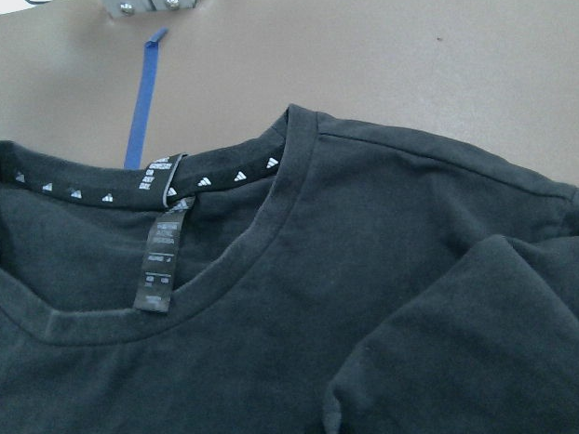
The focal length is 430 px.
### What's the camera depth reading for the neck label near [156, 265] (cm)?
20.8 cm

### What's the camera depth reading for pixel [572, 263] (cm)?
18.5 cm

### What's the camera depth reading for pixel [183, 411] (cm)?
18.7 cm

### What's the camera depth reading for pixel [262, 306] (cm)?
20.0 cm

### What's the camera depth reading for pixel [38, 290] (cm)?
22.6 cm

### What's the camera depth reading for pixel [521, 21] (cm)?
25.7 cm

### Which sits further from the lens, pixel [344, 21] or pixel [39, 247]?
Pixel [344, 21]

